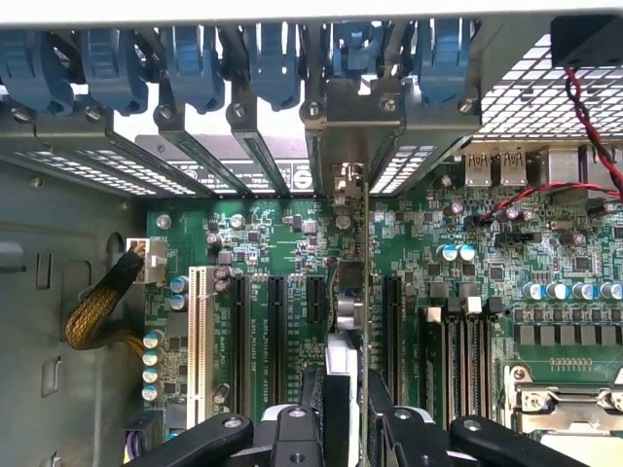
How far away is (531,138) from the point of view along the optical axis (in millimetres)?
175

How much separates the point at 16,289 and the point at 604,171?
0.829 feet

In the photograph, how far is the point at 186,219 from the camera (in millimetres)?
215

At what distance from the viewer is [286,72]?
91 mm

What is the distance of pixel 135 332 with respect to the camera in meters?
0.207

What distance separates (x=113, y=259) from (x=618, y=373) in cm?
27.1

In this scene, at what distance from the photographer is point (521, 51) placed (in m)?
0.101

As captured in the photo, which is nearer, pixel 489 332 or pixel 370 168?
pixel 370 168

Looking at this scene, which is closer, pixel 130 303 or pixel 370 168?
pixel 370 168

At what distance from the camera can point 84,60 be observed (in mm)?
91

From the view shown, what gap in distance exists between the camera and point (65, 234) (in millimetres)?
161

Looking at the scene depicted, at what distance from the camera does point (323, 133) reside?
108mm

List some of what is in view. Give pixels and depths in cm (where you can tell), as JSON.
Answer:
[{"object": "gpu", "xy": [352, 321]}, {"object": "motherboard", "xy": [282, 243], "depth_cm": 21.2}]

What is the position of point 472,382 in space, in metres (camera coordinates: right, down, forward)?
(0.086, 0.077, 0.201)

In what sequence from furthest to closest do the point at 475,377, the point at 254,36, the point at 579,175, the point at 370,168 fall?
the point at 475,377
the point at 579,175
the point at 370,168
the point at 254,36

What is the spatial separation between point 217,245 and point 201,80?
12.9cm

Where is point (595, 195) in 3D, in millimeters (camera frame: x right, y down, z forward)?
(135, -20, 180)

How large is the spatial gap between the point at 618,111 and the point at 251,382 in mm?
206
